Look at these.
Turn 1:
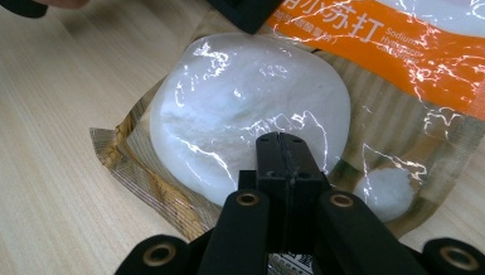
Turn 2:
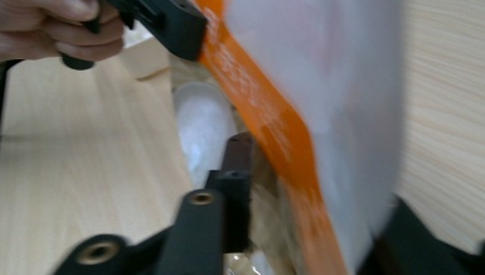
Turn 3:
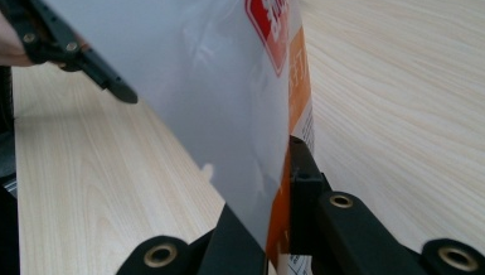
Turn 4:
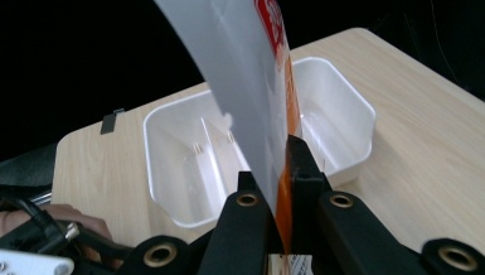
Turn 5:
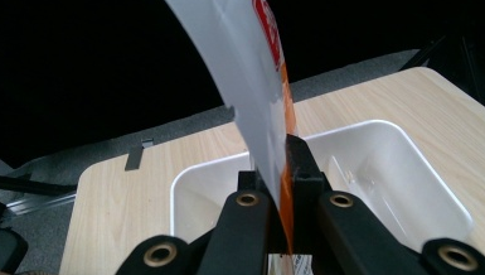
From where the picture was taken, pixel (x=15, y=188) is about 118.7 cm away.
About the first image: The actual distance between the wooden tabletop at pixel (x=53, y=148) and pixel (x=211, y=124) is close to 10.1 cm.
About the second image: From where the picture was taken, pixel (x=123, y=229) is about 21.2 cm away.
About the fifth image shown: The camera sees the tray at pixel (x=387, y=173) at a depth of 30.0 cm.
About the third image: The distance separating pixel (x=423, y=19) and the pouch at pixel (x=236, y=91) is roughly 38.7 cm.
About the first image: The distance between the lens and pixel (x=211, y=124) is 11.9 cm.
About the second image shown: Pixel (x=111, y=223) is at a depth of 21.8 cm.
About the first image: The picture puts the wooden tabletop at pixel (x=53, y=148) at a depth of 15.7 cm.
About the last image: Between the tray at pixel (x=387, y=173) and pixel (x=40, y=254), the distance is 133.7 cm.
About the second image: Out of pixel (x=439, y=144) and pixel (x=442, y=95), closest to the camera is pixel (x=439, y=144).
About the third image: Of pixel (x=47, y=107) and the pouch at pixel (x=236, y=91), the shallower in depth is the pouch at pixel (x=236, y=91).
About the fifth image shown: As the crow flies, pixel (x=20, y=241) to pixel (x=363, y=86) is 53.1 cm.
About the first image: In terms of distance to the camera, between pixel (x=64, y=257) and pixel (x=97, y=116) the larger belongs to pixel (x=97, y=116).
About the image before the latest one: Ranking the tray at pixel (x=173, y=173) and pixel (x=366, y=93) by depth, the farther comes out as pixel (x=366, y=93).
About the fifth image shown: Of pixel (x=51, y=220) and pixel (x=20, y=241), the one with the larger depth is pixel (x=51, y=220).
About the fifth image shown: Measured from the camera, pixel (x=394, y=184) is 29.1 cm away.
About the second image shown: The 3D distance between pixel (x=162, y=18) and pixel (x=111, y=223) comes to 16.5 cm.
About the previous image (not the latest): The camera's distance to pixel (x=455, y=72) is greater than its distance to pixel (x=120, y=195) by 80.6 cm.
